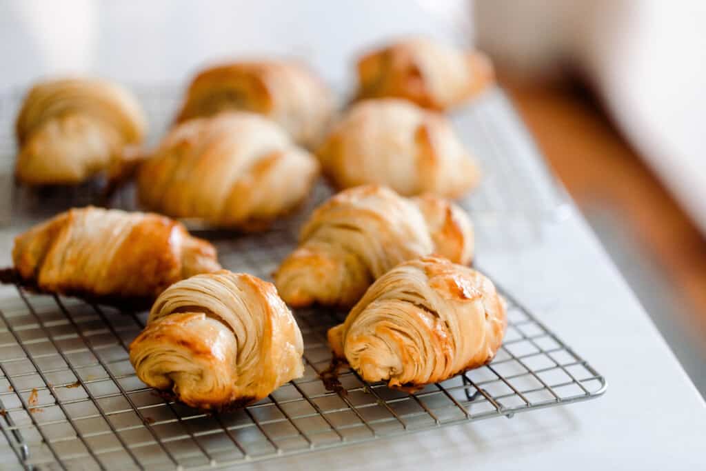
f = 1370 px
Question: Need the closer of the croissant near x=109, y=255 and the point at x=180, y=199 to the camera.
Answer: The croissant near x=109, y=255

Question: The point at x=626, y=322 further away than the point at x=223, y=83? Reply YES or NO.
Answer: NO

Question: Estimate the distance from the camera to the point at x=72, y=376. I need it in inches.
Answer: Approximately 24.4 in

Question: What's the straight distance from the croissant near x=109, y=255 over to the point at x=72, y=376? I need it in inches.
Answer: Approximately 2.6 in

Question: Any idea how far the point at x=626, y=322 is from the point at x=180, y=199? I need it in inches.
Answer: Approximately 9.9 in

